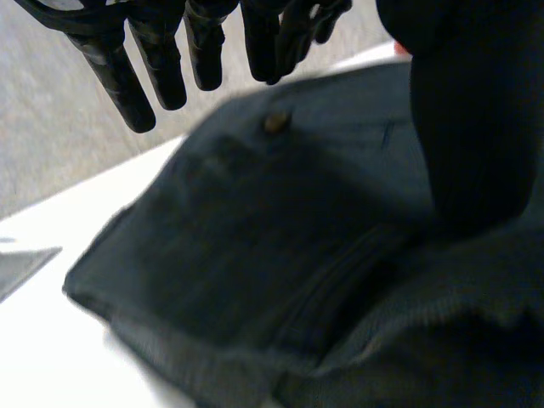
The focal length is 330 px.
- nearer of pixel (28, 198) and pixel (9, 268): pixel (9, 268)
- pixel (165, 137) z distance from camera (meters): 0.639
- excess range of pixel (48, 176) relative to pixel (65, 264) (meters): 0.261
